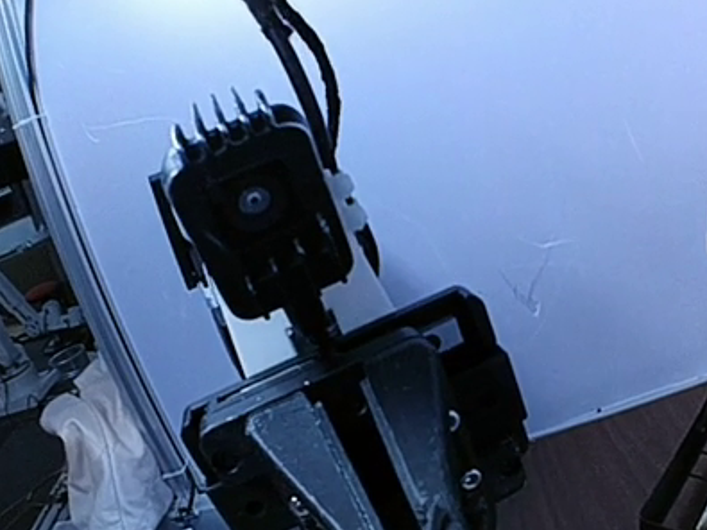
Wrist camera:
Operator: What's the range from the camera to pixel (x=675, y=110)?
A) 191.1 cm B) 91.7 cm C) 63.5 cm D) 132.4 cm
Robot: C
Operator: Estimate the extra distance from the camera to pixel (x=568, y=500) compared with pixel (x=226, y=165).
A) 21.1 cm B) 43.3 cm C) 88.8 cm
Robot: B
Operator: how far is pixel (x=283, y=486) from pixel (x=602, y=312) in real life
A) 44.9 cm B) 65.4 cm
Robot: B
Operator: Measure the straight-line distance from pixel (x=675, y=110) to pixel (x=477, y=145).
A) 242.2 cm B) 53.1 cm C) 113.4 cm D) 24.9 cm
Robot: D
Operator: Estimate the camera's range to pixel (x=258, y=387).
A) 18.0 cm B) 34.1 cm
Robot: A
